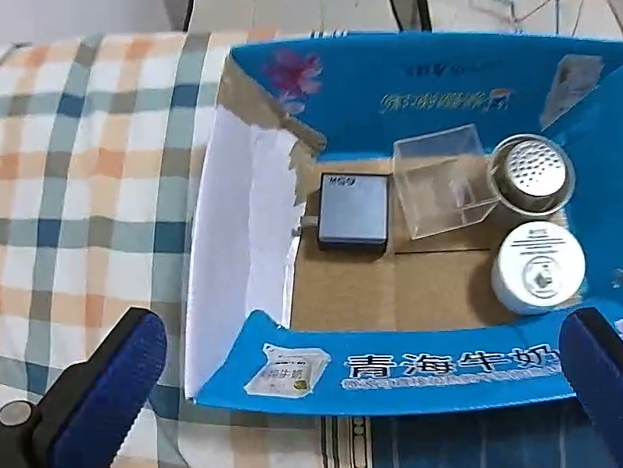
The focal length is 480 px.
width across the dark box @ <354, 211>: 5.4 centimetres.
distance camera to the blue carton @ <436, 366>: 29.0 centimetres.
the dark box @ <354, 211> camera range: 36.4 centimetres.
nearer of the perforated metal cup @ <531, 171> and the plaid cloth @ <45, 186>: The perforated metal cup.
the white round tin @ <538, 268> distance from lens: 32.9 centimetres.
